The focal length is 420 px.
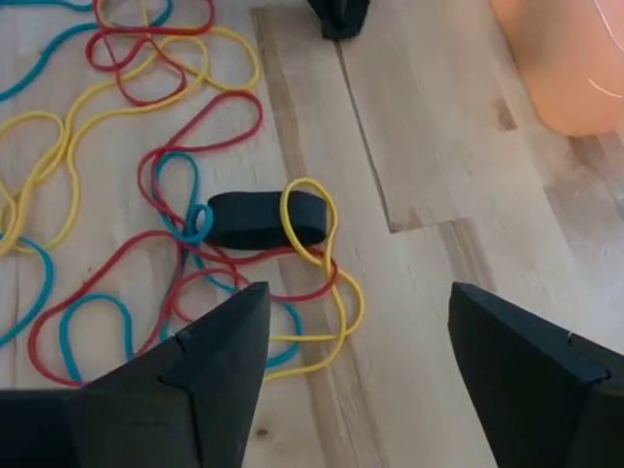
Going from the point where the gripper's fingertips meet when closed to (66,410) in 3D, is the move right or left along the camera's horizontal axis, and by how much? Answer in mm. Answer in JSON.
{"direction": "left", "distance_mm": 34}

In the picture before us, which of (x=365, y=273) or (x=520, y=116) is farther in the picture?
(x=520, y=116)

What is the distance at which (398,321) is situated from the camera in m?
0.195

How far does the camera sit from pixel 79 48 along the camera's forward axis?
0.240 meters

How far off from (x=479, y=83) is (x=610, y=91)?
71 millimetres

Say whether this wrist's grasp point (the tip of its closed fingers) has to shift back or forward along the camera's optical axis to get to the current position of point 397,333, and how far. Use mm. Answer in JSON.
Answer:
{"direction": "forward", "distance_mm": 84}

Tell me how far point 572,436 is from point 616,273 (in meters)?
0.181

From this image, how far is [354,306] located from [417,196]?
0.066 m

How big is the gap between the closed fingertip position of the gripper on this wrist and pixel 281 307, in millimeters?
93

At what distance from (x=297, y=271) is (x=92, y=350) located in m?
0.096

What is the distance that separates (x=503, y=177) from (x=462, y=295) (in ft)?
0.475

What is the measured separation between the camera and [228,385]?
0.071 metres

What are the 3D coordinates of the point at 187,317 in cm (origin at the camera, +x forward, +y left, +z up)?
(19.3, 5.6, -3.8)

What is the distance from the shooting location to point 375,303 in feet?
0.648

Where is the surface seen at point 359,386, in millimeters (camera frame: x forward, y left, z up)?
(186, -21, -67)

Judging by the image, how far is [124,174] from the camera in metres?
0.216

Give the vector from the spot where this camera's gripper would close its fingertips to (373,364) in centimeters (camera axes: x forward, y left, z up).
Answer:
(8.0, -1.3, -4.0)

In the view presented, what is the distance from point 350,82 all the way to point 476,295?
0.566ft

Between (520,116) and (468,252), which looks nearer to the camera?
(468,252)

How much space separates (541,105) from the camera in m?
0.228

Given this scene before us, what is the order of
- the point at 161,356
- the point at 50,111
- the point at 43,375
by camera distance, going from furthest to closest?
the point at 50,111, the point at 43,375, the point at 161,356

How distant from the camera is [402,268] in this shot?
203mm

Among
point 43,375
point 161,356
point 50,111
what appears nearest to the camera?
point 161,356

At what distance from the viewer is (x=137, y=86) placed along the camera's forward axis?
232mm

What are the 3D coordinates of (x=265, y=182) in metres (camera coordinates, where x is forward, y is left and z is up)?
(0.216, 0.023, 0.026)

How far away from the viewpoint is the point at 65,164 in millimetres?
217

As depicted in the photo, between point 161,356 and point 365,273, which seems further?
point 365,273
